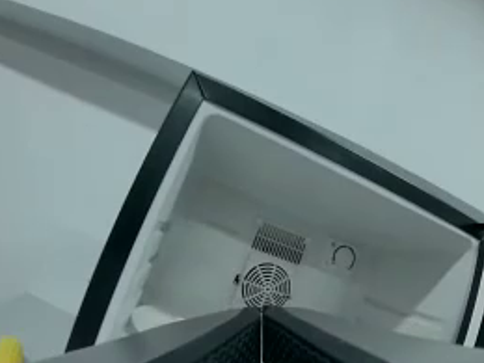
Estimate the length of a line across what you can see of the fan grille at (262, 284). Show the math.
Actual size ~ 7.4 cm
Edges: (242, 284), (289, 284)
Size in the image = 289 - 242 = 47 px
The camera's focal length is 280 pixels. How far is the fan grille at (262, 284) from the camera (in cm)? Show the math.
Depth = focal length * actual size / size in the image = 280 * 7.4 / 47 = 44.1 cm
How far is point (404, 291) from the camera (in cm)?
37.5
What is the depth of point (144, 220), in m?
0.212
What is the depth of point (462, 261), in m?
0.309
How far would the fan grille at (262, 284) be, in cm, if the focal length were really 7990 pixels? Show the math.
Depth = focal length * actual size / size in the image = 7990 * 7.4 / 47 = 1258.0 cm
